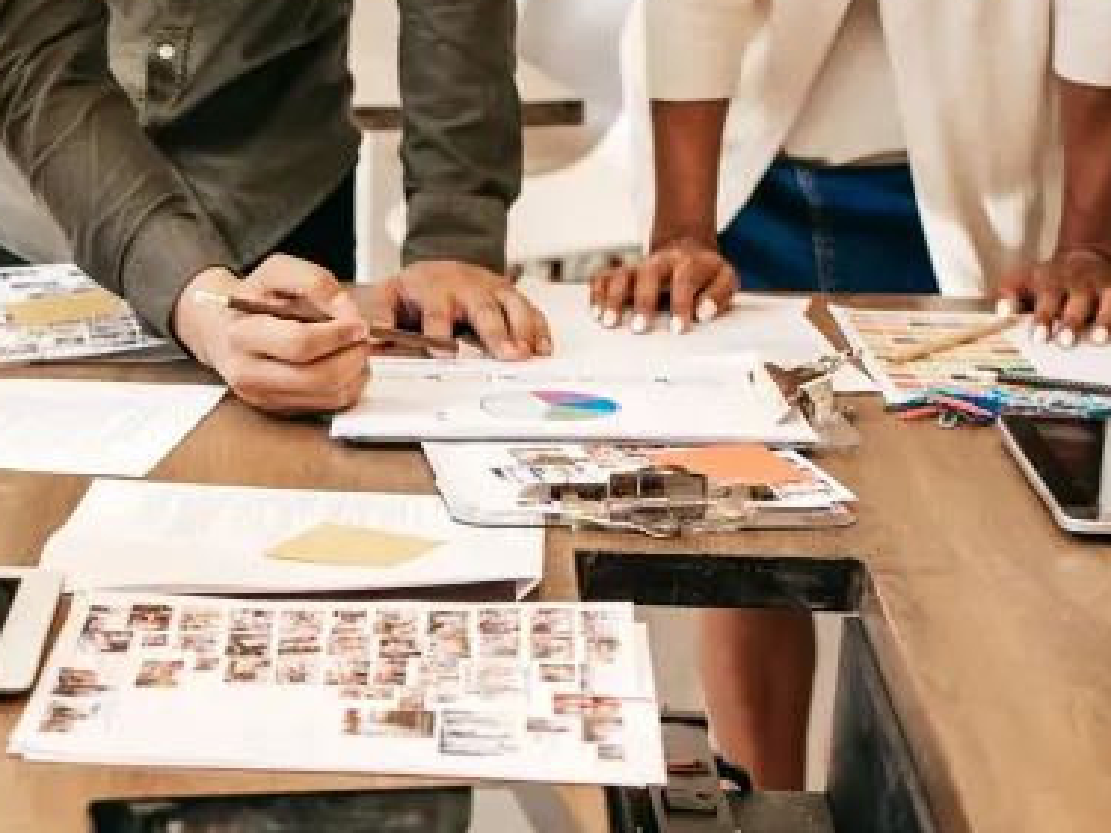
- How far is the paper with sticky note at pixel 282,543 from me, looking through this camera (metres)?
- About 1.412 metres.
